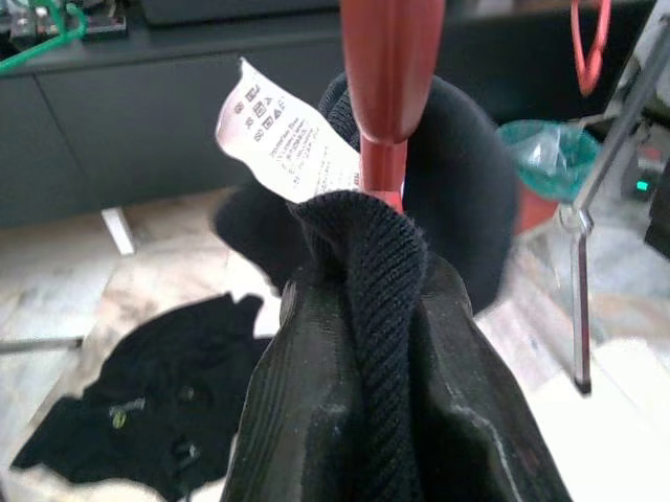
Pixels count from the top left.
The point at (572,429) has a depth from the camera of 81 cm.
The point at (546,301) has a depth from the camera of 103 cm.
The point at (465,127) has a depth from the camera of 11 cm.
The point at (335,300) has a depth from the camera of 7 cm.
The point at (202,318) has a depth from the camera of 97 cm.
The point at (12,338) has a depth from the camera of 96 cm.
